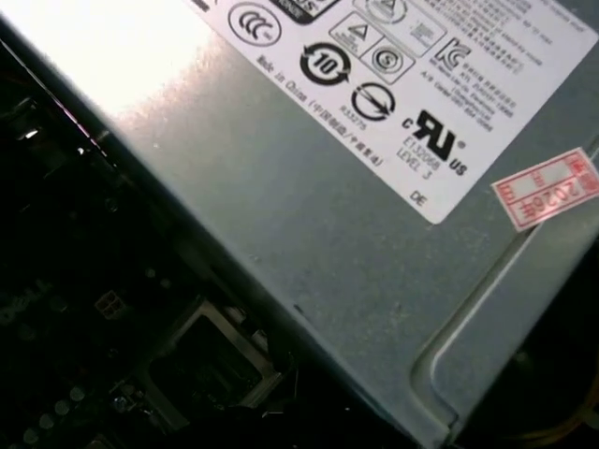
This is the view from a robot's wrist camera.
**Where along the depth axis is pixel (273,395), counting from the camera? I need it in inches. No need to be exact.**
about 7 in

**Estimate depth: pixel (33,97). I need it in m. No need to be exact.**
about 0.15 m

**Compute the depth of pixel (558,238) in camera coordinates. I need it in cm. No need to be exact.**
about 5 cm

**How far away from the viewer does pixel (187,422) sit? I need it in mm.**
about 160 mm

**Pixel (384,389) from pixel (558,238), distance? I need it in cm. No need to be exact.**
about 3 cm

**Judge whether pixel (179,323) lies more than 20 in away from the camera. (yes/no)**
no

